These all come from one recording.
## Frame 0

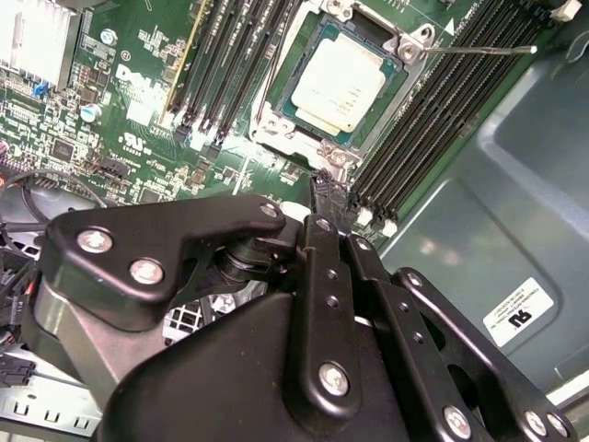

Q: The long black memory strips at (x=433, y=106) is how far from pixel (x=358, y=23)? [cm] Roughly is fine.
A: 6 cm.
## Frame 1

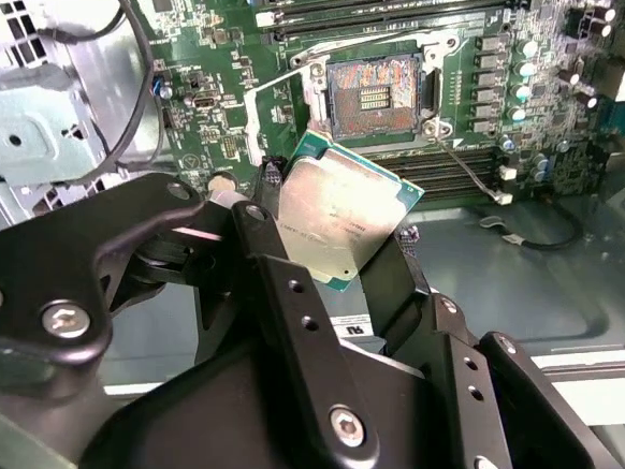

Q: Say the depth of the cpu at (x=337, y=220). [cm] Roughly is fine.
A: 15 cm.
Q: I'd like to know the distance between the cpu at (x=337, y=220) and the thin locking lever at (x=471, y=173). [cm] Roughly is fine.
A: 19 cm.
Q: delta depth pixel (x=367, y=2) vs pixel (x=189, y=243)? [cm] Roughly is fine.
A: 14 cm.
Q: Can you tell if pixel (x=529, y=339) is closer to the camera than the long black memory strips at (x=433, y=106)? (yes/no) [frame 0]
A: Yes.
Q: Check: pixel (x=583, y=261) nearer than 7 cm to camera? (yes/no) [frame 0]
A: No.
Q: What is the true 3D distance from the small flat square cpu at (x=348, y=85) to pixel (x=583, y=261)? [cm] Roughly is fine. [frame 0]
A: 14 cm.
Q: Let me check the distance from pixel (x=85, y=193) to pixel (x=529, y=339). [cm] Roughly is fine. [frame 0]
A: 26 cm.
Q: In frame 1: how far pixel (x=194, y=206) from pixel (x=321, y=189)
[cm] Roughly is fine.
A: 5 cm.
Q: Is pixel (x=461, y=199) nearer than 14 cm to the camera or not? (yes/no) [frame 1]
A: No.
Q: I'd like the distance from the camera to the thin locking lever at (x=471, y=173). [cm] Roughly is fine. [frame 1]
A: 31 cm.
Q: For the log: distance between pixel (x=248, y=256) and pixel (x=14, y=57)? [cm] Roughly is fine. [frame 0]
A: 18 cm.
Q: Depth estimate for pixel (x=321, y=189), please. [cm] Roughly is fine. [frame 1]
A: 14 cm.
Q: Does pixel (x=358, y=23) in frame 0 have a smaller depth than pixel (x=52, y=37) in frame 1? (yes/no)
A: Yes.
